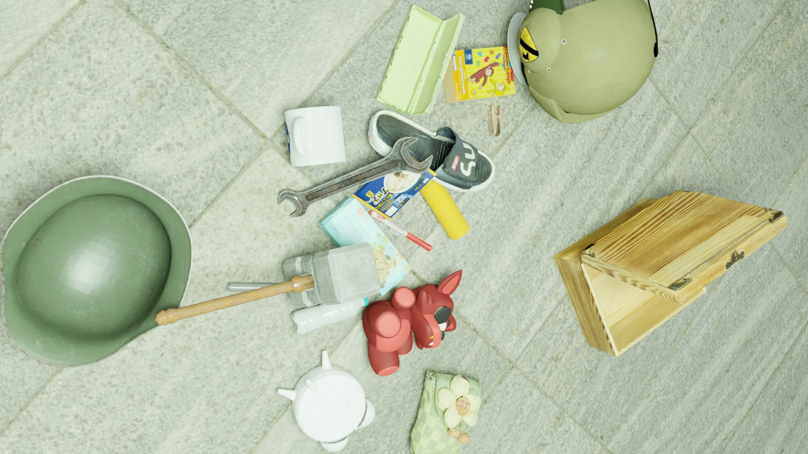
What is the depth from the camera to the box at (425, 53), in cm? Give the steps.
Edges: (435, 16), (400, 112)
Physical size across the view ~ 18.0 cm
Apparent size = sqrt((435 - 400)**2 + (112 - 16)**2) = 102 px
Focal length ~ 580 px
Distance = focal length * physical size / apparent size = 580 * 18.0 / 102 = 102.4 cm
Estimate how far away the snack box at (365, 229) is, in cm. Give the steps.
Edges: (335, 207), (400, 281)
Physical size across the view ~ 17.6 cm
Apparent size = sqrt((400 - 335)**2 + (281 - 207)**2) = 98 px
Distance = focal length * physical size / apparent size = 580 * 17.6 / 98 = 104.2 cm
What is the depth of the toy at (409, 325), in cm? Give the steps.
Edges: (364, 331), (462, 273)
Physical size across the view ~ 20.5 cm
Apparent size = sqrt((462 - 364)**2 + (331 - 273)**2) = 114 px
Distance = focal length * physical size / apparent size = 580 * 20.5 / 114 = 104.3 cm
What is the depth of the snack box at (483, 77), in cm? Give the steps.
Edges: (444, 77), (514, 77)
Physical size across the view ~ 13.1 cm
Apparent size = 514 - 444 = 70 px
Distance = focal length * physical size / apparent size = 580 * 13.1 / 70 = 108.5 cm
